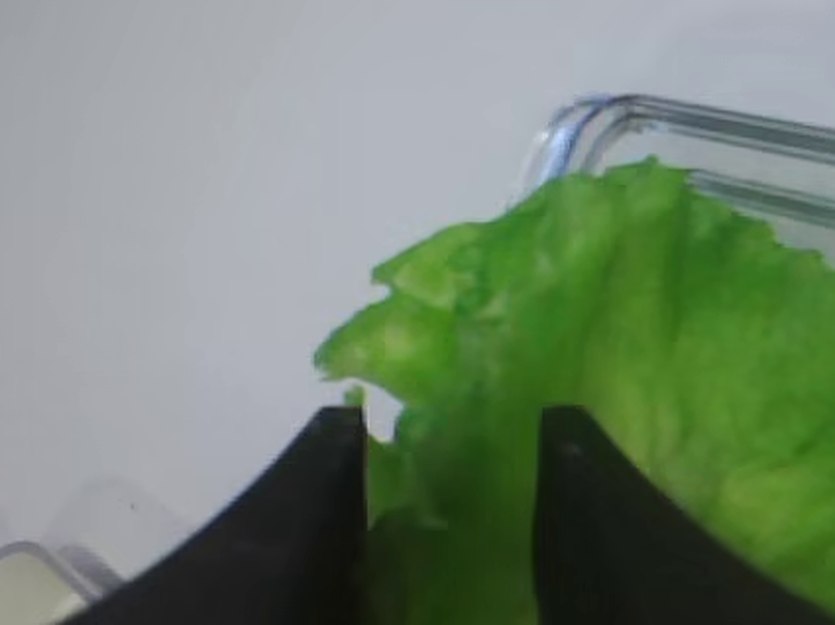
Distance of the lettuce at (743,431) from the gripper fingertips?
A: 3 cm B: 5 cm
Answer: B
